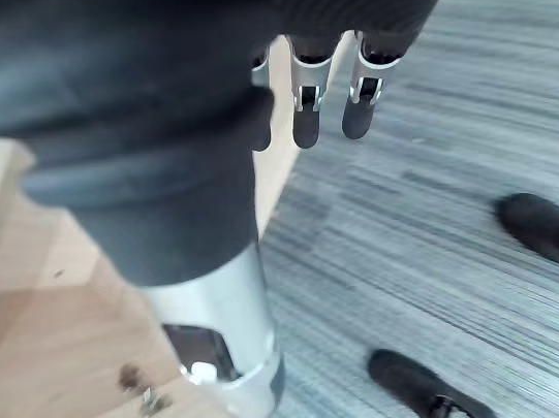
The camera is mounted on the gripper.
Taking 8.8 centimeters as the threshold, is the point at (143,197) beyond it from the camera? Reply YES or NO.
NO
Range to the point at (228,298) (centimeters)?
~6.6 centimeters
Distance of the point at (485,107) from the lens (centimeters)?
~51.0 centimeters
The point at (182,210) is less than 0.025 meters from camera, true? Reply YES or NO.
NO
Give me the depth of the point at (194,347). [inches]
~2.6 inches
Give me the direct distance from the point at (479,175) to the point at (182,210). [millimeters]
~556 millimeters
